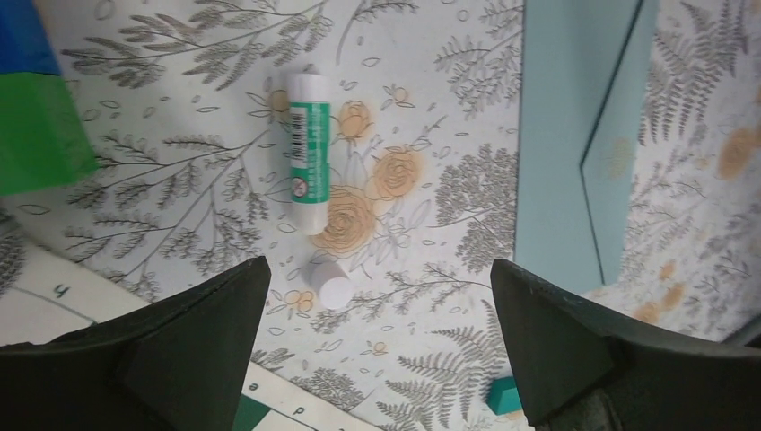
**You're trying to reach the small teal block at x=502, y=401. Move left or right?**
right

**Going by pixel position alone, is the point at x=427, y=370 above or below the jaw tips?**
below

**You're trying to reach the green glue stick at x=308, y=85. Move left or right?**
left

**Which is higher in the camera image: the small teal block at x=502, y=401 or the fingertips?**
the fingertips

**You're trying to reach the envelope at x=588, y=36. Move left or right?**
right

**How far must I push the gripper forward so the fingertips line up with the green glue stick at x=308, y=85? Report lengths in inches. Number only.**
3.0

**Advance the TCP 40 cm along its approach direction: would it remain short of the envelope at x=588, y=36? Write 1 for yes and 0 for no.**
0

